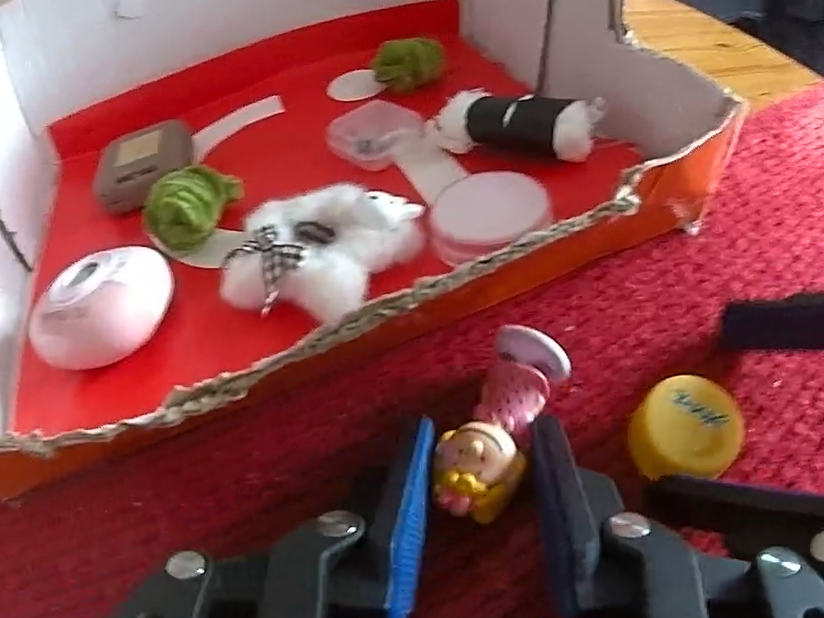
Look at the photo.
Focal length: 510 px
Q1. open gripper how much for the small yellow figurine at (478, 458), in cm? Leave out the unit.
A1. 2.1

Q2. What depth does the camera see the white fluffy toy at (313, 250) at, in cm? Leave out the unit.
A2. 14.1

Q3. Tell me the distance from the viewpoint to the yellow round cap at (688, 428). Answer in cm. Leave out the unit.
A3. 11.7

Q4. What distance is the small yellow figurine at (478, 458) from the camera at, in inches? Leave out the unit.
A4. 4.3

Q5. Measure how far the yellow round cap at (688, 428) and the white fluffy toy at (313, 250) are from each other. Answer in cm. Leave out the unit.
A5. 11.4

